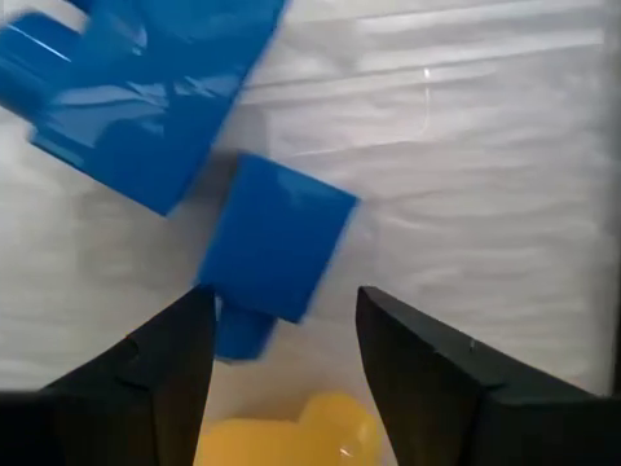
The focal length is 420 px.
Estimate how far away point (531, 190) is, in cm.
14.1
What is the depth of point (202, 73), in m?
0.097
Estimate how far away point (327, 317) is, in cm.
14.6
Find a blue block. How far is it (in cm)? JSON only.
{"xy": [285, 214], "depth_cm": 10.7}
